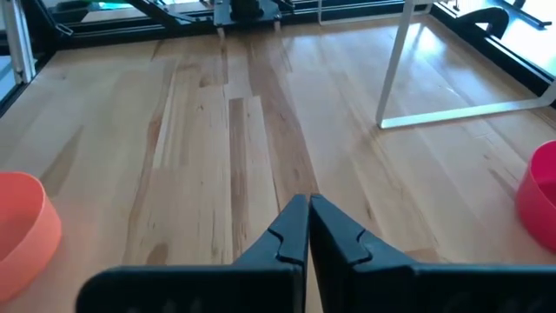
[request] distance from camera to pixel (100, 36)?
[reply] I'd estimate 51.9 centimetres.
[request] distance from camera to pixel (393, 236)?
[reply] I'd estimate 24.5 centimetres.
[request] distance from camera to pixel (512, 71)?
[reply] I'd estimate 40.0 centimetres.
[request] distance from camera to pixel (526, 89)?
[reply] I'd estimate 37.9 centimetres.
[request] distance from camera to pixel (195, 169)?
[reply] I'd estimate 31.0 centimetres.
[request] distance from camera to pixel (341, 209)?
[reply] I'd estimate 26.7 centimetres.
